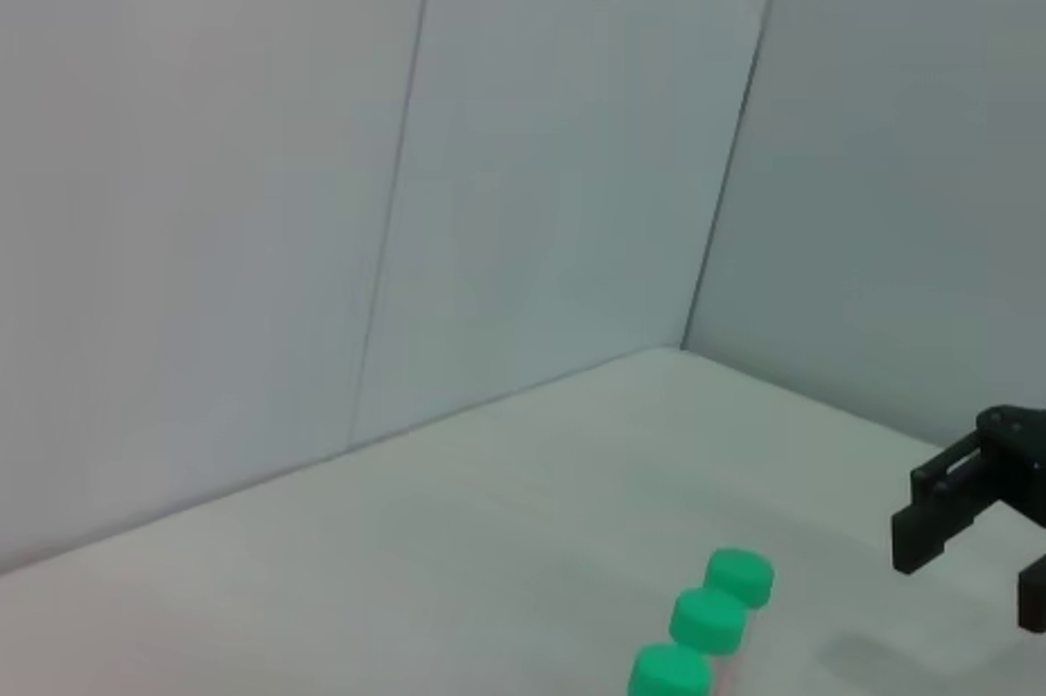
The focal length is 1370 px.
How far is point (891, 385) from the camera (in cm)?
97.8
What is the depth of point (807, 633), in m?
0.649
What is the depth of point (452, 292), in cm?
73.0
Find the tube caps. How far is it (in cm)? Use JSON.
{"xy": [672, 681], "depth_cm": 35.4}
